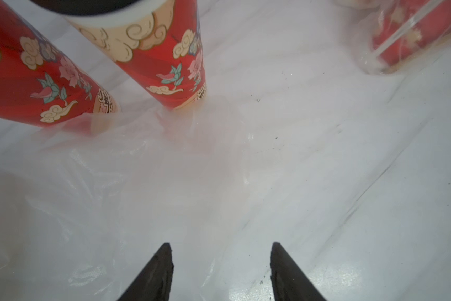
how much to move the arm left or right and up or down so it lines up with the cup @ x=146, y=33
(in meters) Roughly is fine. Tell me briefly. Approximately 0.04 metres to the left and 0.10 metres up.
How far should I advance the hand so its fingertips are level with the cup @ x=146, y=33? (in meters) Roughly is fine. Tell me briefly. The cup @ x=146, y=33 is 0.05 metres ahead.
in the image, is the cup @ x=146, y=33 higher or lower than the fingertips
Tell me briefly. The cup @ x=146, y=33 is higher in the image.
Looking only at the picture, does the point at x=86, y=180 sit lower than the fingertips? No.
